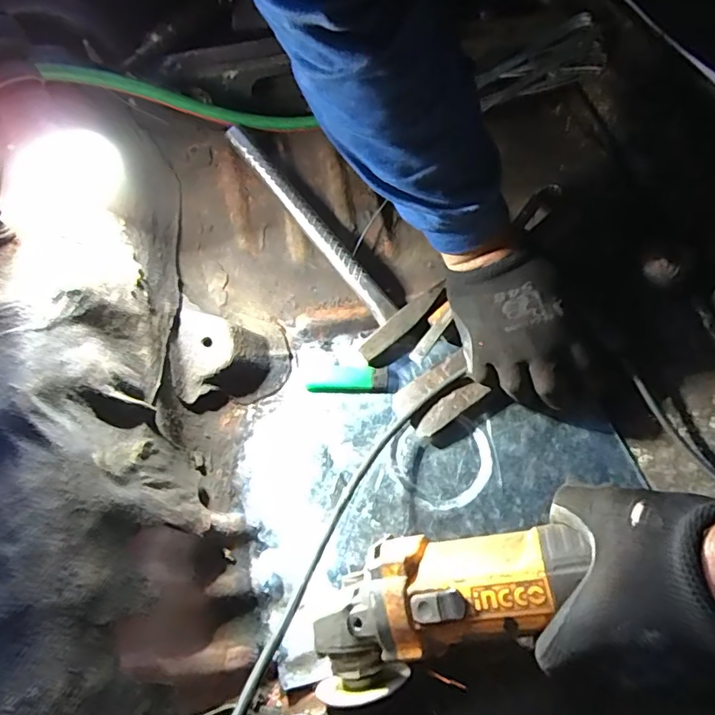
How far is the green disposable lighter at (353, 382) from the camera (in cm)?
50.0
